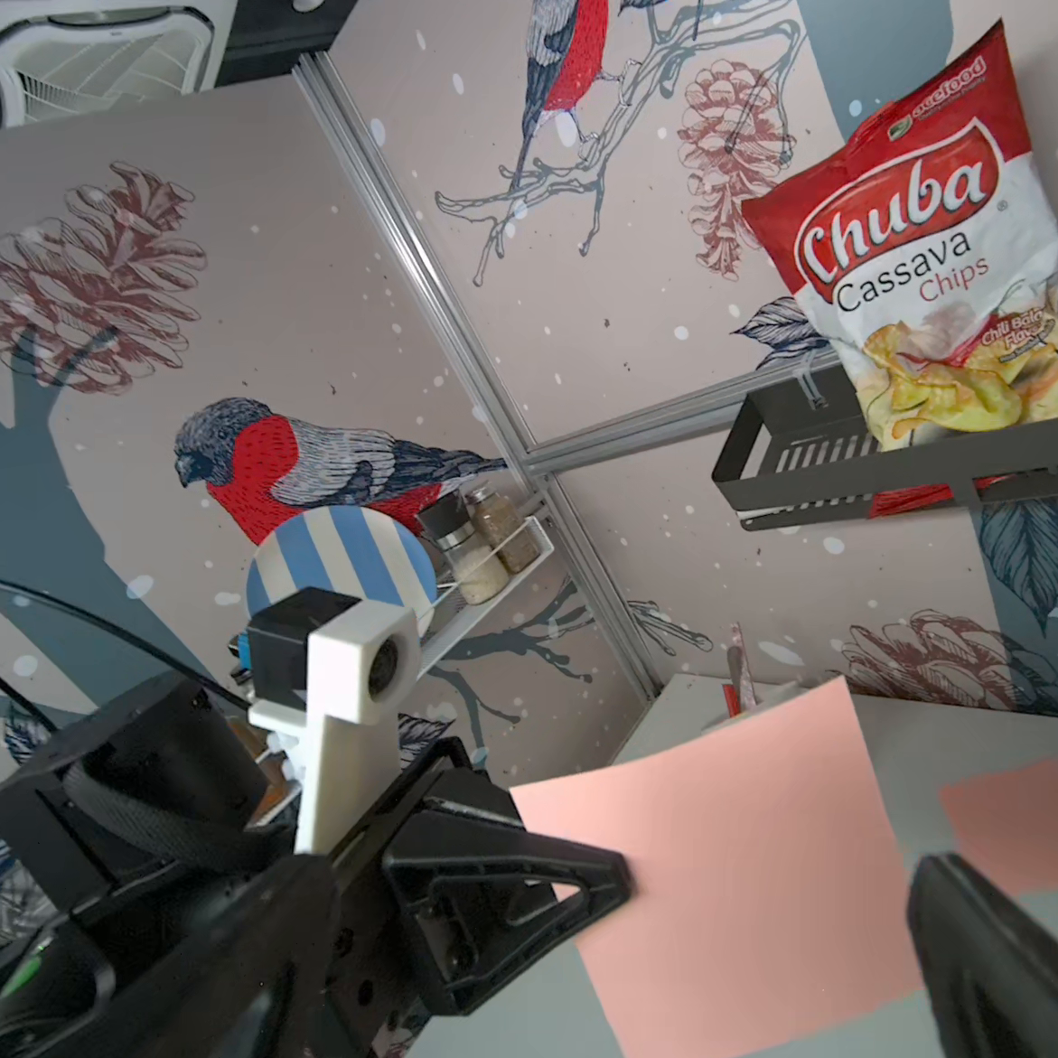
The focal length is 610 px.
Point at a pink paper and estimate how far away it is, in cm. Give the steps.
Location: (755, 942)
Endpoints: (576, 940), (893, 833)
Apparent size = sqrt((893 - 576)^2 + (940 - 833)^2) = 335 px
Actual size: about 11.1 cm
Distance from the camera = focal length * actual size / apparent size = 610 * 11.1 / 335 = 20.2 cm
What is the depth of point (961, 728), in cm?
67.9
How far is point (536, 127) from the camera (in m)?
0.66
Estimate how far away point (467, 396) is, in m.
0.88
